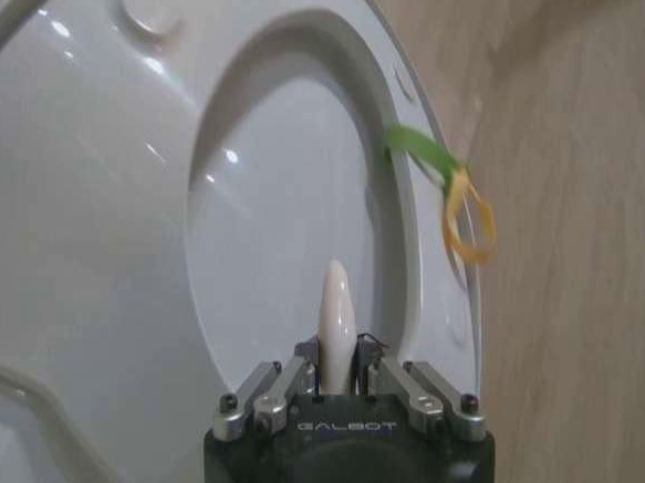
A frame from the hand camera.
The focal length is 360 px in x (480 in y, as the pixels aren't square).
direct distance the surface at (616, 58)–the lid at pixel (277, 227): 0.795 metres
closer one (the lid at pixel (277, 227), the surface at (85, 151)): the surface at (85, 151)
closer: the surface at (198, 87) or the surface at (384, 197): the surface at (198, 87)
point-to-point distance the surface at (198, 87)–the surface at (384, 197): 0.227 metres
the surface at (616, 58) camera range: 0.716 metres
